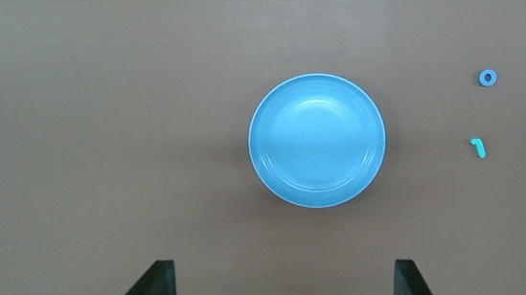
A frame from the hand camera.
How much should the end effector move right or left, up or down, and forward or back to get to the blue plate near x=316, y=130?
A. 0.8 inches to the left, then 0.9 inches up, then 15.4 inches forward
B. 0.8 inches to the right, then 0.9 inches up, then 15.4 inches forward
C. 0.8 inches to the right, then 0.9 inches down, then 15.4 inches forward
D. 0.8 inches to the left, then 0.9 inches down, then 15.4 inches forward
B
